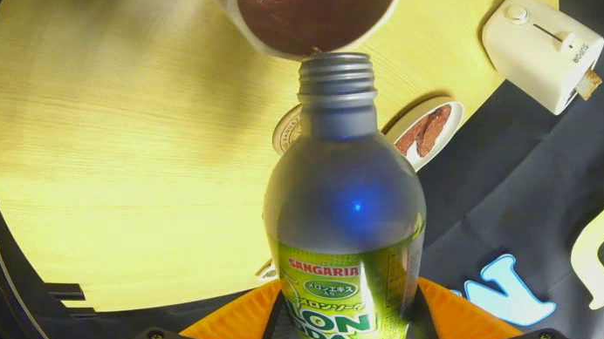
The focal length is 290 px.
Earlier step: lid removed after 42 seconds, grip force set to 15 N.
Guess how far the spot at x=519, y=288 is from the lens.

0.528 m

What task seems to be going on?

Pouring a drink into a cup

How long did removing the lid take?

Removing the lid took 42 seconds.

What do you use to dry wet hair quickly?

A hair dryer

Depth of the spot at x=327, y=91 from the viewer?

0.088 m

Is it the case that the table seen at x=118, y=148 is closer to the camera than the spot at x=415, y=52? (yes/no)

Yes

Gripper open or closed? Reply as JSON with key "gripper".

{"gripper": "closed"}

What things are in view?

Soda bottle, cup, white dish, toaster, table, orange gripper fingers

